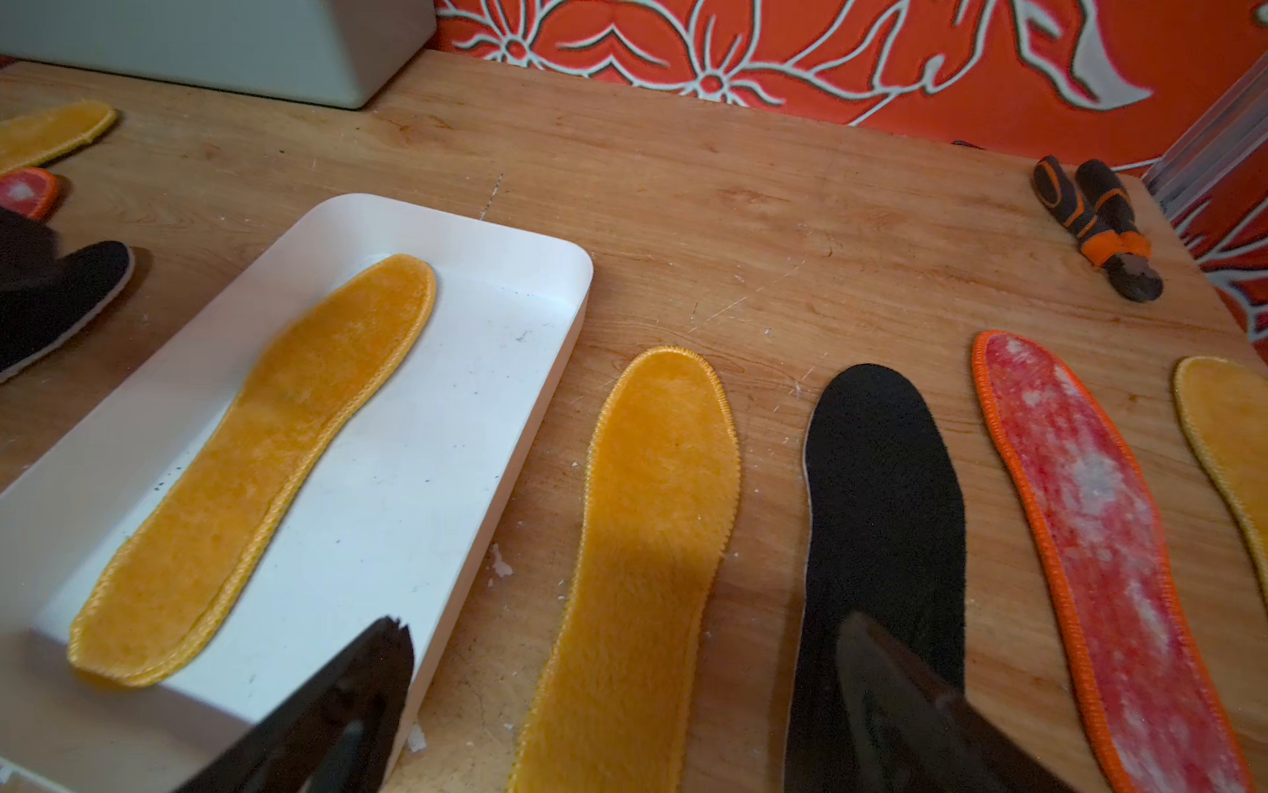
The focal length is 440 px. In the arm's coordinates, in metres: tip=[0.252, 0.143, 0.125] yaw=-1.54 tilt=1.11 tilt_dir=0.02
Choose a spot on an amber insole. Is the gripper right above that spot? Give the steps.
Amber insole: at (174, 579)
Spot straight below the gripper: (612, 691)
Offset right in the picture ≈ -0.192 m
Offset up in the picture ≈ 0.035 m
Picture right, in the arm's axes = (cos(yaw), sin(yaw)) = (cos(-1.54), sin(-1.54)) = (0.031, -1.000)
Picture up, in the arm's axes = (-sin(yaw), cos(yaw)) = (1.000, 0.031)
Move = offset right · picture right + offset up · picture up = -0.192 · (0.031, -1.000) + 0.035 · (1.000, 0.031) = (0.029, 0.193) m
Target = tip + move = (0.252, 0.143) + (0.029, 0.193) = (0.281, 0.336) m
Length of the move = √(0.029² + 0.193²) = 0.195 m
Lined up (within 0.02 m)? 0.195 ≥ 0.02, so no
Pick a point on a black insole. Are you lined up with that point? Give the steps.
Black insole: at (887, 502)
Spot straight below the gripper: (612, 691)
Offset right in the picture ≈ 0.140 m
Offset up in the picture ≈ 0.079 m
Picture right, in the arm's axes = (cos(yaw), sin(yaw)) = (cos(-1.54), sin(-1.54)) = (0.031, -1.000)
Picture up, in the arm's axes = (-sin(yaw), cos(yaw)) = (1.000, 0.031)
Move = offset right · picture right + offset up · picture up = 0.140 · (0.031, -1.000) + 0.079 · (1.000, 0.031) = (0.083, -0.138) m
Target = tip + move = (0.252, 0.143) + (0.083, -0.138) = (0.335, 0.005) m
Length of the move = √(0.083² + (-0.138)²) = 0.161 m
Lined up (within 0.02 m)? 0.161 ≥ 0.02, so no
